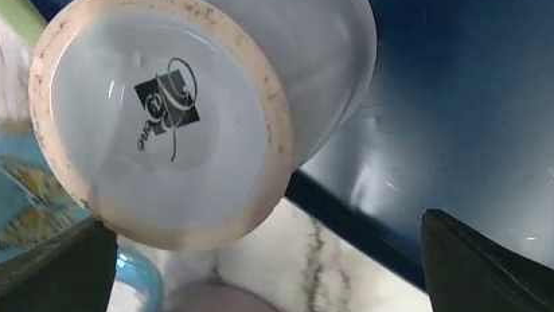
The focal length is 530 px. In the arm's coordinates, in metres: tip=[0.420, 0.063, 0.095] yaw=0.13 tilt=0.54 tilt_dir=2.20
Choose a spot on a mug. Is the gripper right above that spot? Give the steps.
Mug: at (188, 86)
Where the gripper would land: (326, 132)
Error right in the image: about -0.013 m
Error up in the image: about 0.044 m
Image right, in the arm's axes = (cos(yaw), sin(yaw)) = (cos(0.13), sin(0.13)) = (0.992, 0.130)
Image up, in the arm's axes = (-sin(yaw), cos(yaw)) = (-0.130, 0.992)
Move = error right * image right + error up * image up = -0.013 * (0.992, 0.130) + 0.044 * (-0.130, 0.992) = (-0.019, 0.042) m
Target = tip + move = (0.420, 0.063) + (-0.019, 0.042) = (0.401, 0.105) m
Distance to move = sqrt((-0.019)^2 + 0.042^2) = 0.046 m
Lined up (within 0.02 m)? 0.046 >= 0.02, so no
